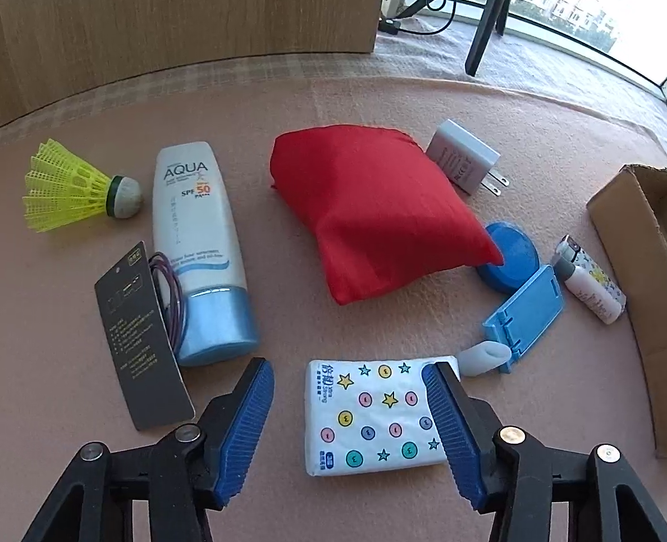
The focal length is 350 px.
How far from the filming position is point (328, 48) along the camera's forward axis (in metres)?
0.293

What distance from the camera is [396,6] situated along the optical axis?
34.1 centimetres

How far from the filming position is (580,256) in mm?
219

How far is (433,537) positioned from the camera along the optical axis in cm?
14.2

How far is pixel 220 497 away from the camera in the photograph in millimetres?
61

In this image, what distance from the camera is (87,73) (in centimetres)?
23.2

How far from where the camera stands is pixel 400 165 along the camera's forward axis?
184 millimetres

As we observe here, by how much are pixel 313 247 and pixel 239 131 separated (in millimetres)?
112

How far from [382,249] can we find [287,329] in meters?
0.068

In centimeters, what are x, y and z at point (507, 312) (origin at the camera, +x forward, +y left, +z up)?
(18.5, -10.3, -2.4)

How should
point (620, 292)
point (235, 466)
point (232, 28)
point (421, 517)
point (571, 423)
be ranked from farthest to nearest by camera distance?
point (232, 28)
point (620, 292)
point (571, 423)
point (421, 517)
point (235, 466)

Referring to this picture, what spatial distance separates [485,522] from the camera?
14.7 cm

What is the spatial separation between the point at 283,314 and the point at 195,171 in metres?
0.100

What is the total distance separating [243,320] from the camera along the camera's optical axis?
16.0 cm

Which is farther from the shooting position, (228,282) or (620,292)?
(620,292)

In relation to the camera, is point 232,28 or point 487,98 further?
point 487,98

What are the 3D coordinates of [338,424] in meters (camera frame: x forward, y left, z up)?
(0.140, -0.002, -0.067)

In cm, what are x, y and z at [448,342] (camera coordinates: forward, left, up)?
(19.0, -6.7, -4.1)

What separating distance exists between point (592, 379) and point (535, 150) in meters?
0.215

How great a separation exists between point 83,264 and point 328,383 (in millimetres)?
171

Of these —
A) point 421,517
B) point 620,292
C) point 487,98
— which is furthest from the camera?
point 487,98

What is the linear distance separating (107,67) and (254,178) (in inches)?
8.50
